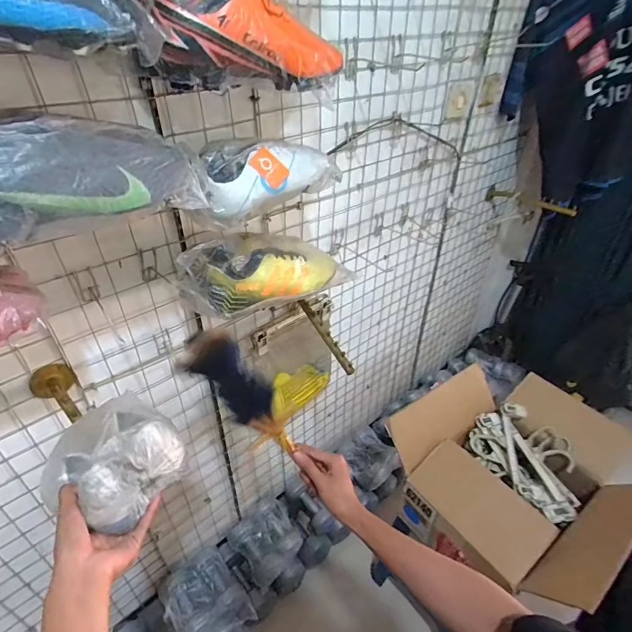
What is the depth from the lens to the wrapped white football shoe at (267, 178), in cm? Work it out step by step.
Edge pixels: (203, 169), (341, 175)
Real span across the view ≈ 22.2 cm
Span in pixels = √((341 - 203)² + (175 - 169)²) = 138 px
Focal length ≈ 400 px
Distance = focal length × real span / span in pixels = 400 × 22.2 / 138 = 64.3 cm
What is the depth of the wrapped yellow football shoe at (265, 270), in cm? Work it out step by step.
Edge pixels: (181, 296), (326, 252)
Real span across the view ≈ 27.2 cm
Span in pixels = √((326 - 181)² + (296 - 252)²) = 152 px
Distance = focal length × real span / span in pixels = 400 × 27.2 / 152 = 71.6 cm
